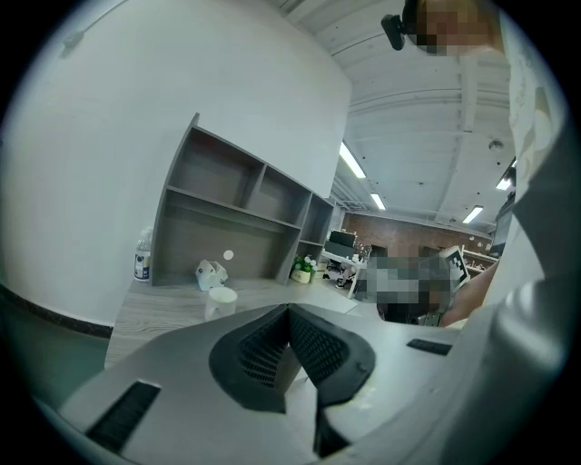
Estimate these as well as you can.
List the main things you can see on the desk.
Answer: There is a grey shelf unit, a white cup, a crumpled whitish item, a clear bottle with a dark label, and some green and white items.
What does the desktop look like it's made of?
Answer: It looks like wood or a wood-grain laminate.
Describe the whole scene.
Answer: A dark gripper points out over a desk with a grey shelf unit standing against a white wall. A few small items sit on the desk, and a large room with ceiling lights stretches out behind it. Parts of the image on the right are pixelated.
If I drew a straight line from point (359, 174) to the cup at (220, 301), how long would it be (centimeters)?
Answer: 309.7
